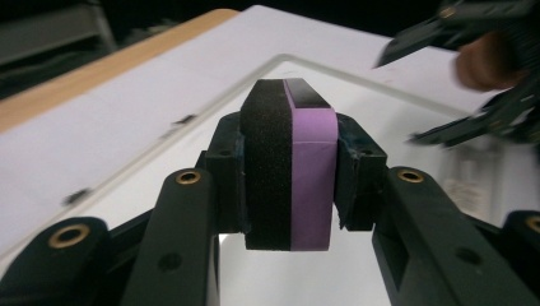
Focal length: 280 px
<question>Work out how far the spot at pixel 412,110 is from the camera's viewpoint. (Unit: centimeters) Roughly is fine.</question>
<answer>I'd say 34 centimeters.</answer>
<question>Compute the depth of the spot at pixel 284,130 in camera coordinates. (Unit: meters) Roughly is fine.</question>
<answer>Somewhere near 0.09 meters.</answer>
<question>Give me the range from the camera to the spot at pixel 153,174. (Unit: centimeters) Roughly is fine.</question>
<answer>That's 25 centimeters.</answer>
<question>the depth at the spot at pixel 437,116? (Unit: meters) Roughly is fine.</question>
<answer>Somewhere near 0.33 meters.</answer>
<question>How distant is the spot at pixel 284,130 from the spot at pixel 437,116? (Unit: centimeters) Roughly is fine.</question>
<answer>I'd say 31 centimeters.</answer>
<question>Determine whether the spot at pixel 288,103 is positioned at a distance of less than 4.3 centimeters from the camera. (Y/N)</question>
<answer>N</answer>
